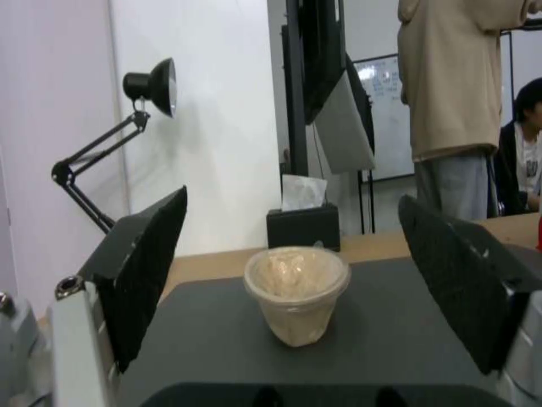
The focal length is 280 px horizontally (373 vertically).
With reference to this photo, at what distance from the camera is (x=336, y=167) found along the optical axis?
87.23 inches

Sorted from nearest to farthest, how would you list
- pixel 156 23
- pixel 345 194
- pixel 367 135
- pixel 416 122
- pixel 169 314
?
pixel 169 314 → pixel 156 23 → pixel 416 122 → pixel 367 135 → pixel 345 194

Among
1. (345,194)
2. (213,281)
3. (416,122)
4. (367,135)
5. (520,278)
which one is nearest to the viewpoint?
(520,278)

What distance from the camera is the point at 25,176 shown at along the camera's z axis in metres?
0.933

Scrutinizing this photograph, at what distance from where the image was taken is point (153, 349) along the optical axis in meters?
0.406

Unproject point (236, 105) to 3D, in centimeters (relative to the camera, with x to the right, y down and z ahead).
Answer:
(-11.0, -24.9, 91.9)

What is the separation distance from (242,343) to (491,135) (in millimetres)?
1290

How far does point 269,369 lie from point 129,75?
71.7 centimetres

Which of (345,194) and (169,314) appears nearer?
(169,314)

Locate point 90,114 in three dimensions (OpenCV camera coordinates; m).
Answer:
(-0.604, -0.229, 0.915)

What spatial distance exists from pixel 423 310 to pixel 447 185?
41.50 inches

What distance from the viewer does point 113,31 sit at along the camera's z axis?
92.0cm

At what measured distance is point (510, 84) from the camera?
2704 millimetres

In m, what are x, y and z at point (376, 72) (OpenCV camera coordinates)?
(1.082, -1.008, 2.751)

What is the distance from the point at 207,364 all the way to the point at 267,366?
8.1 centimetres

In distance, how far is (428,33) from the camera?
120.2 centimetres

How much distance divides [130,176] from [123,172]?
1.00 inches

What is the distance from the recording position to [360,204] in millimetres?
2930

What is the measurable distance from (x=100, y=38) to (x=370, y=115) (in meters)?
1.716

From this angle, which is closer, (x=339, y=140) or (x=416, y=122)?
(x=416, y=122)

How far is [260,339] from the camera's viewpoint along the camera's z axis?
0.397 meters

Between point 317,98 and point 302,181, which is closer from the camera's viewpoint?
point 302,181

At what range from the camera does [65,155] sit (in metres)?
0.926
